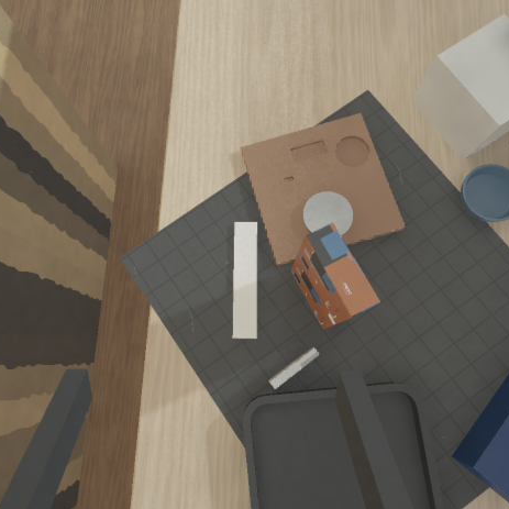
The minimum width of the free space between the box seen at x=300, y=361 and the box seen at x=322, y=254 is 2 cm.
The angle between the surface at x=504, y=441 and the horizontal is 0 degrees.
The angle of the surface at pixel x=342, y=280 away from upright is 90 degrees.
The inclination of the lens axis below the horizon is 76 degrees.
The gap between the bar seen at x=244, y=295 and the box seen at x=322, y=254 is 3 cm.
